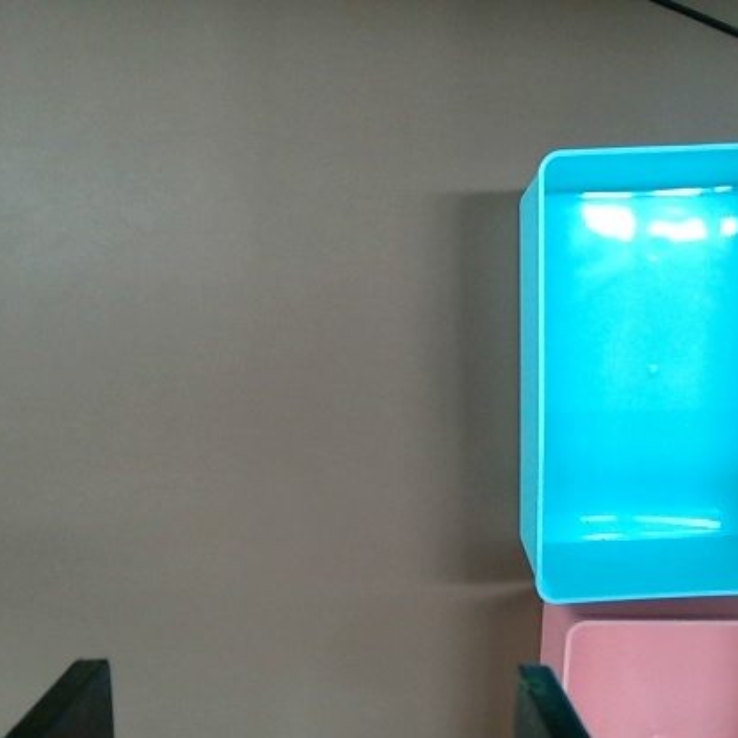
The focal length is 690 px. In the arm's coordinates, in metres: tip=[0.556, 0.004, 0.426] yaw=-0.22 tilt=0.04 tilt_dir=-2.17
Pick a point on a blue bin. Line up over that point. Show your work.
Blue bin: at (530, 358)
Where the gripper would land: (353, 426)
Gap right in the picture ≈ 0.133 m
Gap up in the picture ≈ 0.059 m
Picture right, in the arm's axes = (cos(yaw), sin(yaw)) = (cos(-0.22), sin(-0.22)) = (0.976, -0.218)
Picture up, in the arm's axes = (-sin(yaw), cos(yaw)) = (0.218, 0.976)
Move = gap right × picture right + gap up × picture up = 0.133 × (0.976, -0.218) + 0.059 × (0.218, 0.976) = (0.143, 0.029) m
Goal = tip + move = (0.556, 0.004) + (0.143, 0.029) = (0.699, 0.033) m
Distance to move = √(0.143² + 0.029²) = 0.146 m
Lined up already (within 0.02 m)? 0.146 ≥ 0.02, so no
